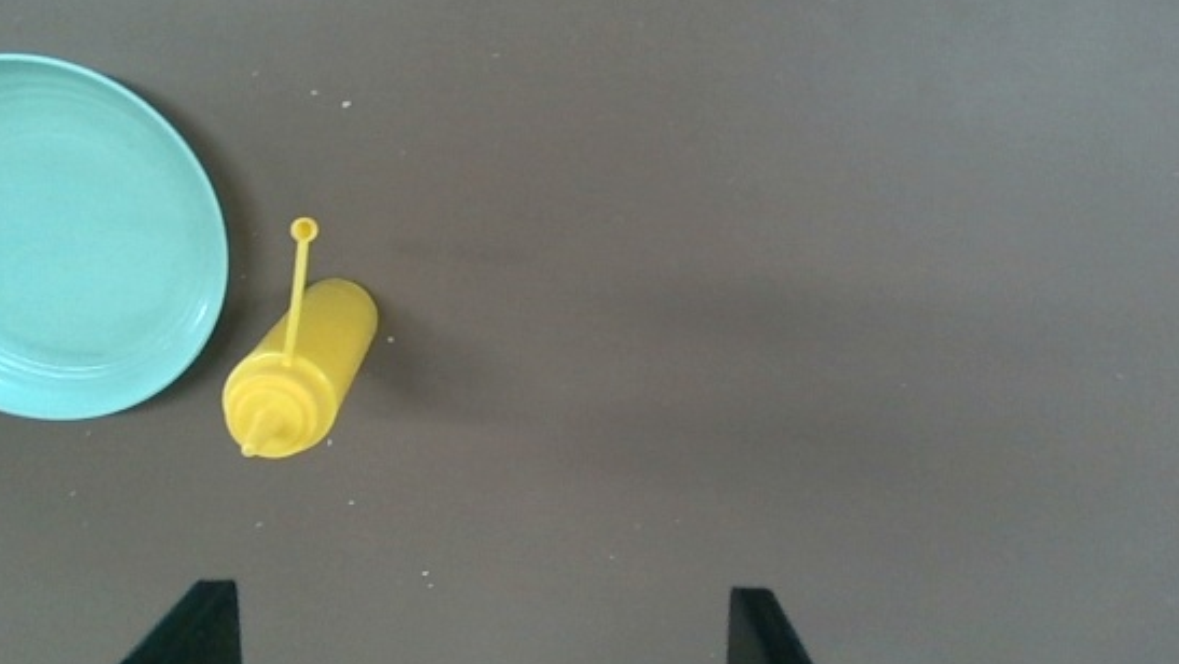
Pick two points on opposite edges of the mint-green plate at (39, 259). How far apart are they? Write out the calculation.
Real size ≈ 19.8 cm
Edge pixels: (39, 57), (39, 417)
Size in the image = 417 - 57 = 360 px
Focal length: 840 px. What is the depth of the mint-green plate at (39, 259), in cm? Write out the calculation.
Depth = focal length · real size / size in the image = 840 · 19.8 / 360 = 46.2 cm
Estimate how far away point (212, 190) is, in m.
0.464
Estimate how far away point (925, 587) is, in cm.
56.0
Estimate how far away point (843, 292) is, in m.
0.503
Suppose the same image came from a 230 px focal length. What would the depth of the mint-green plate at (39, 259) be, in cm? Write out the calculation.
Depth = focal length · real size / size in the image = 230 · 19.8 / 360 = 12.7 cm
